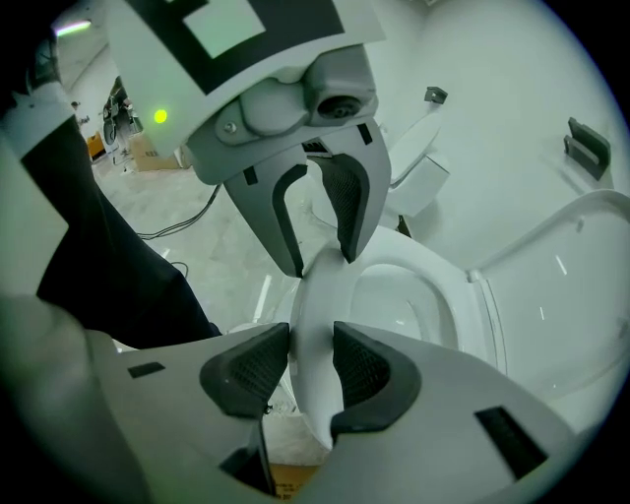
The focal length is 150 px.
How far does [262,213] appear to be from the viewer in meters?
0.107

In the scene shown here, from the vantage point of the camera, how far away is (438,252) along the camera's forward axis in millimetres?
689

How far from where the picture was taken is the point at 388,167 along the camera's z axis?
110 mm

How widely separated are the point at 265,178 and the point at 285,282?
2.037 feet

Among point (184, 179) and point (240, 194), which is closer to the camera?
point (240, 194)

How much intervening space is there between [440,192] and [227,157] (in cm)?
109.2

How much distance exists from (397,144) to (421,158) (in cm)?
31.0

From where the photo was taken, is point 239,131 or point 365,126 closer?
point 239,131

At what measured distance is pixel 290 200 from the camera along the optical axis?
1014 mm

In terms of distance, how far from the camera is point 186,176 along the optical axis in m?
1.025

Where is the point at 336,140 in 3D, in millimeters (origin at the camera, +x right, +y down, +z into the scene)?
(17, -81, 95)

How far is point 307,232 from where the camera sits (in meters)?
0.860

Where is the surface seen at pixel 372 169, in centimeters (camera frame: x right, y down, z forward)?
(4.9, -6.6, 10.9)

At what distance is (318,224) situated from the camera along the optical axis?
0.913 metres

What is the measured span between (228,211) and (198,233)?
0.237m

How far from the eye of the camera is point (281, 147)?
0.282 feet

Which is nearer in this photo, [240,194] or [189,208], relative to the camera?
[240,194]
